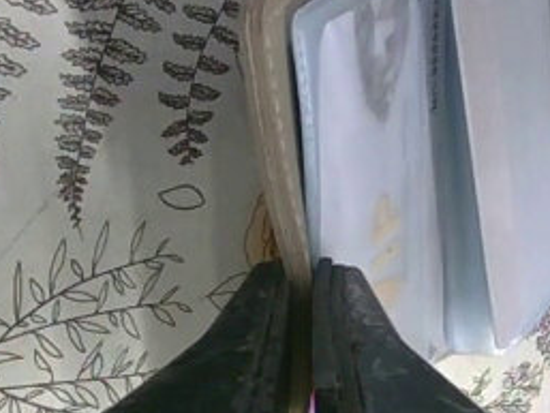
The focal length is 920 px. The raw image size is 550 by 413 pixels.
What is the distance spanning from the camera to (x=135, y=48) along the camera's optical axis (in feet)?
0.50

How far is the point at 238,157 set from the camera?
170mm

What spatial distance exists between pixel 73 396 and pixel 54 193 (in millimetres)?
37

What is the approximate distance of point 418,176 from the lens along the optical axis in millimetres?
172

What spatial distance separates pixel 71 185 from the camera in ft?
0.50

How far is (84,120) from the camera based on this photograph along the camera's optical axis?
0.492ft

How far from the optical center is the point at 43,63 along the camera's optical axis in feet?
0.47

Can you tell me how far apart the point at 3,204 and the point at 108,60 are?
0.092 feet

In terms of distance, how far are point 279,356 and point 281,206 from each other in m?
0.04

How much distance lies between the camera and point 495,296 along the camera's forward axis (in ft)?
0.64

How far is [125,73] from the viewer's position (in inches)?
5.99

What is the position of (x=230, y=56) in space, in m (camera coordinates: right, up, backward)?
(-0.008, 0.027, -0.163)

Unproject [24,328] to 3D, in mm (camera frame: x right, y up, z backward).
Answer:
(-41, -20, -154)

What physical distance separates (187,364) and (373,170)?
6.7cm

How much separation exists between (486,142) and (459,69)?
1.8 centimetres

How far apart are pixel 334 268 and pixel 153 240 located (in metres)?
0.04

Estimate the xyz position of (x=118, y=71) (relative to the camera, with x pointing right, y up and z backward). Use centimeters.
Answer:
(-2.5, 2.2, -15.1)

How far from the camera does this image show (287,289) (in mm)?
129
